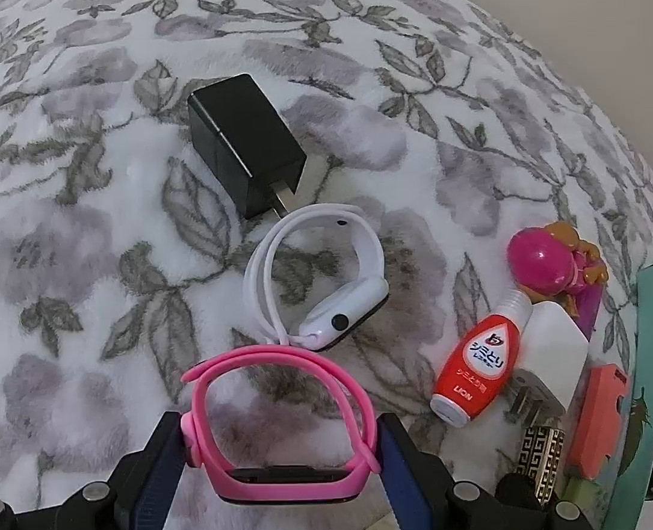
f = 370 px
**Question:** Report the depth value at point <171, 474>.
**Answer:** Roughly 3.2 in from the viewpoint.

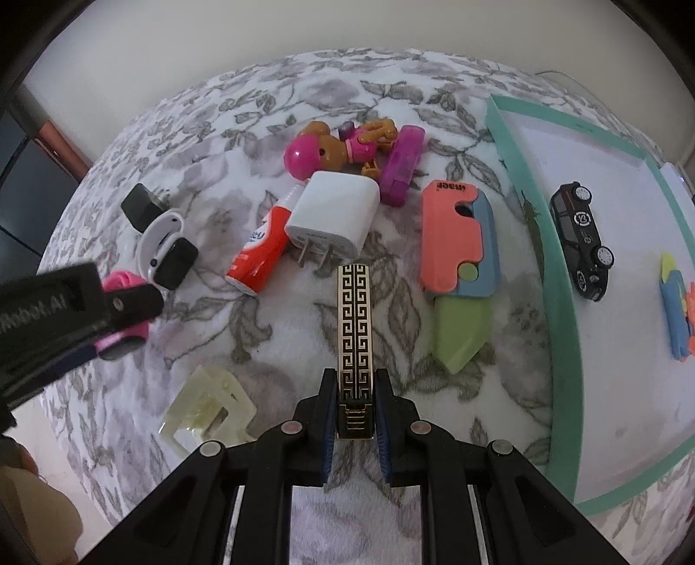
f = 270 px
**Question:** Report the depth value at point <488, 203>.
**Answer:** Roughly 5.1 in from the viewpoint.

